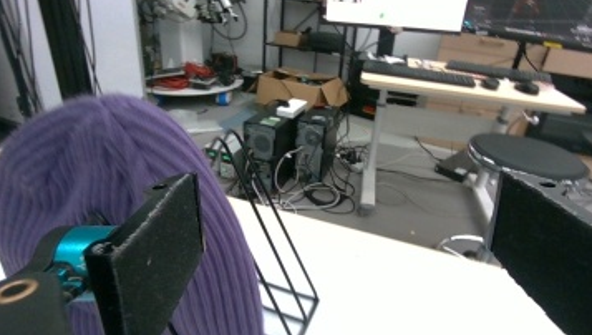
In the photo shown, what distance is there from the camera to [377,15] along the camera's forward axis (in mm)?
1589

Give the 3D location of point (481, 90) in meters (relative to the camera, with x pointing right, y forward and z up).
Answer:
(0.704, 1.343, 0.292)

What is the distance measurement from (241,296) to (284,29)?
3473 millimetres

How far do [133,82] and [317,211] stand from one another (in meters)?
1.589

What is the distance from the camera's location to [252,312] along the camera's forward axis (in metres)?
0.199

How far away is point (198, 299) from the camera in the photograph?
191 millimetres

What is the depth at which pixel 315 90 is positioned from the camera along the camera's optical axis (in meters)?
2.597

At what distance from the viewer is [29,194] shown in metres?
0.196

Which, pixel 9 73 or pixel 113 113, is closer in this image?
pixel 113 113

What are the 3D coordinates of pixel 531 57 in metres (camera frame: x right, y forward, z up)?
(1.399, 2.093, 0.655)

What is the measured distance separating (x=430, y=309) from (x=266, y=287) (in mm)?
180

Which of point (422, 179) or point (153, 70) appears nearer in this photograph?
point (422, 179)

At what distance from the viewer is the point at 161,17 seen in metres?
2.773

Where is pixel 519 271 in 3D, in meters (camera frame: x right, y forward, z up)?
(0.057, 0.089, -0.027)

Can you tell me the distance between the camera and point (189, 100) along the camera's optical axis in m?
3.058

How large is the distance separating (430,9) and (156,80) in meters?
2.128

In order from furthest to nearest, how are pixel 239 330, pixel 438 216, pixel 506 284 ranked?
pixel 438 216 > pixel 506 284 > pixel 239 330

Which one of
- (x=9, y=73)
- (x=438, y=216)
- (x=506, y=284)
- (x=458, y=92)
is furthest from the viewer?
(x=9, y=73)

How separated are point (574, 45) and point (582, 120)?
101.4cm

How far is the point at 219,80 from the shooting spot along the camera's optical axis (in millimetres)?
3065

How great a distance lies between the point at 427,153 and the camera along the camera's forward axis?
2.445m

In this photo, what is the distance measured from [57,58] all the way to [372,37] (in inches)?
93.80

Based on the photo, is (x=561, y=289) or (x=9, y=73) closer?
(x=561, y=289)
